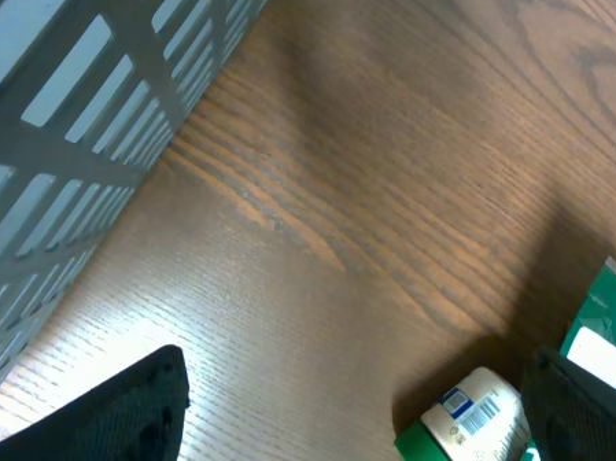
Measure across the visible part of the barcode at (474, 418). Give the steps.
Physical size ≈ 2.5 cm
Endpoints: (464, 428), (493, 402)
Apparent size = √((493 - 464)² + (428 - 402)²) = 39 px
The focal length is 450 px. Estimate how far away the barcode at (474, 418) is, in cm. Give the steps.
Distance = focal length × physical size / apparent size = 450 × 2.5 / 39 = 28.8 cm
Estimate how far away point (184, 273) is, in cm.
29.2
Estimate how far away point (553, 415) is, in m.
0.083
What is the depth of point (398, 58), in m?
0.331
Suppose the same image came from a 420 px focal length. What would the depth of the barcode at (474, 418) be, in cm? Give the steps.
Distance = focal length × physical size / apparent size = 420 × 2.5 / 39 = 26.9 cm
